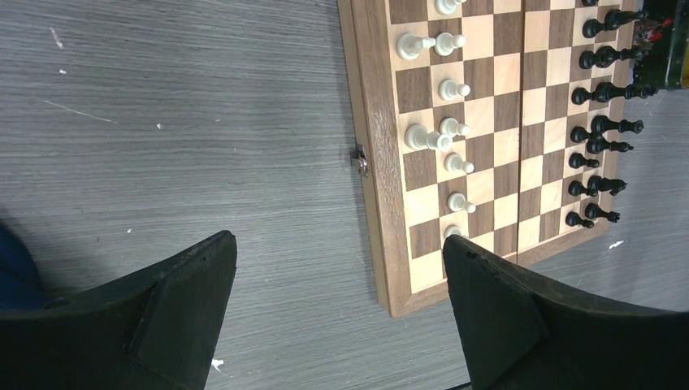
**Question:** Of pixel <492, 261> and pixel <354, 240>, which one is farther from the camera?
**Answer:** My answer is pixel <354, 240>.

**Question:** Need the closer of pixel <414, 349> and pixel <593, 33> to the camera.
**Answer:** Pixel <593, 33>, by the look of it.

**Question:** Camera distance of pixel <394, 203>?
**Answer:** 28.0 centimetres from the camera.

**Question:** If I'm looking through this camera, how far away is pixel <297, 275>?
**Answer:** Approximately 29.1 centimetres.

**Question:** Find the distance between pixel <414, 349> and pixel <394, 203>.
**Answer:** Estimated: 17.9 centimetres.

